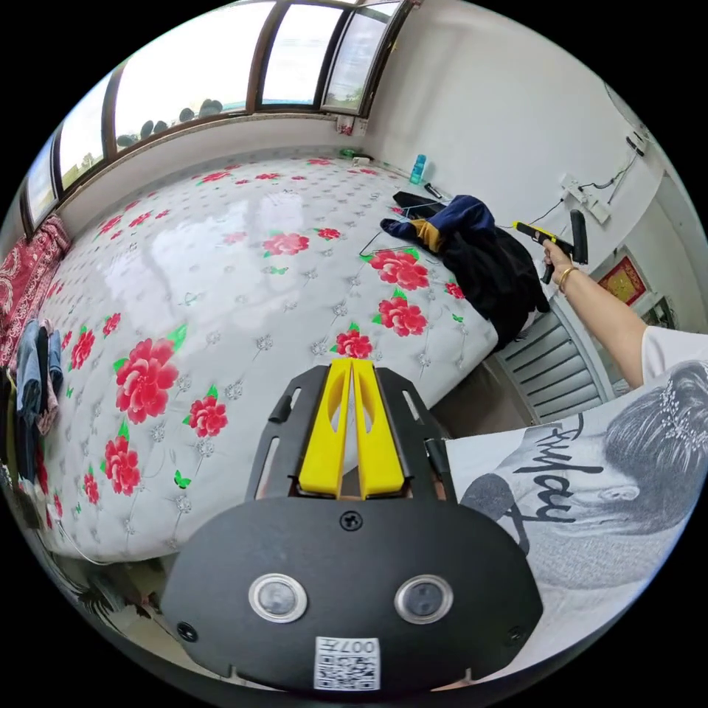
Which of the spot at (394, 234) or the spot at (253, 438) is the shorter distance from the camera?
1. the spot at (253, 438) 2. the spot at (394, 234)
1
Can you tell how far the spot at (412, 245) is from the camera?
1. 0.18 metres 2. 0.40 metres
2
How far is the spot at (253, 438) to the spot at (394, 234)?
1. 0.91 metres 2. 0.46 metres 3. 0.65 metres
2
